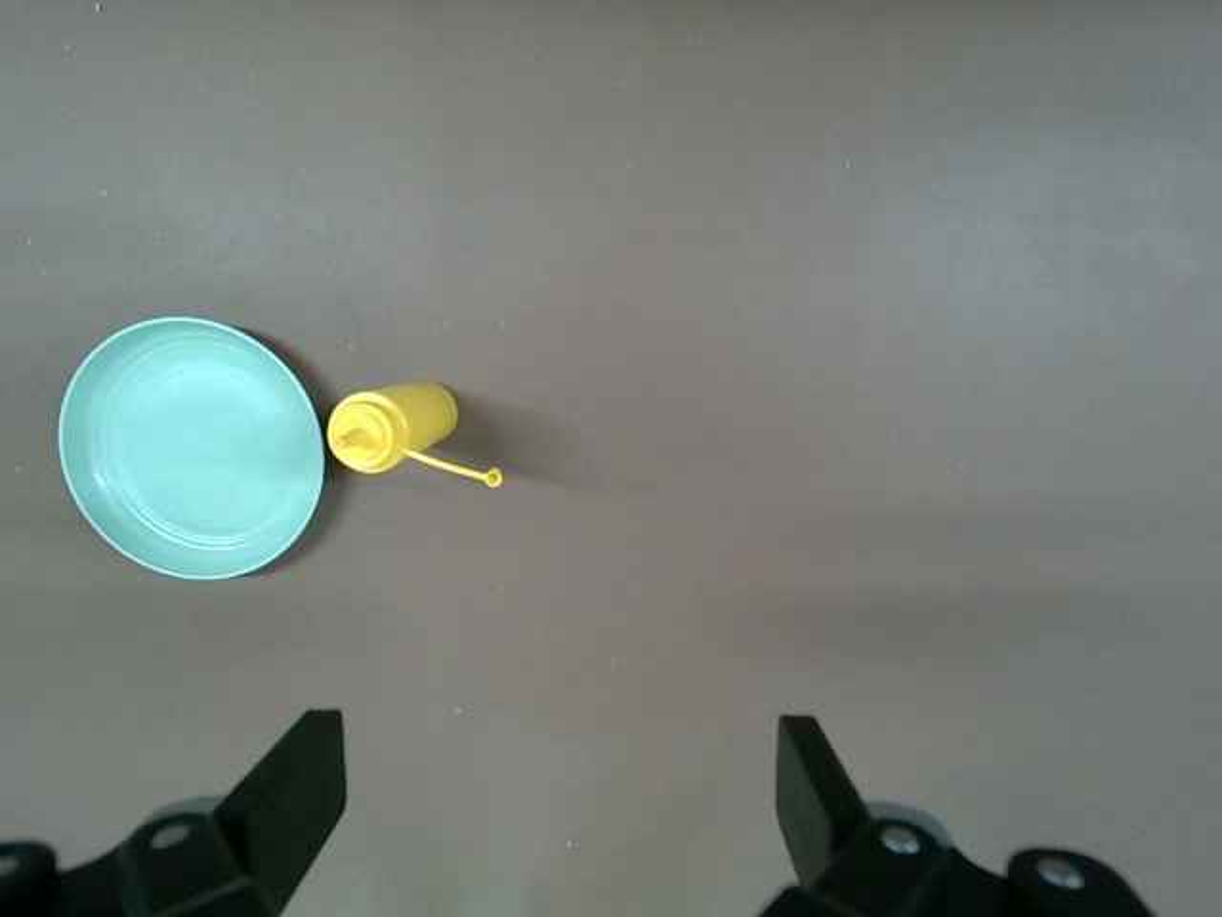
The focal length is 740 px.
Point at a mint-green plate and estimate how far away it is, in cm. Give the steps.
Position in the image: (188, 428)
Edge pixels: (191, 319), (191, 577)
Apparent size = 577 − 319 = 258 px
Real size ≈ 19.6 cm
Depth = focal length × real size ÷ apparent size = 740 × 19.6 ÷ 258 = 56.2 cm
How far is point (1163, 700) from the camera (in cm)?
60.0
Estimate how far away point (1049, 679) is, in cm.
59.8
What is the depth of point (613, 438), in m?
0.568
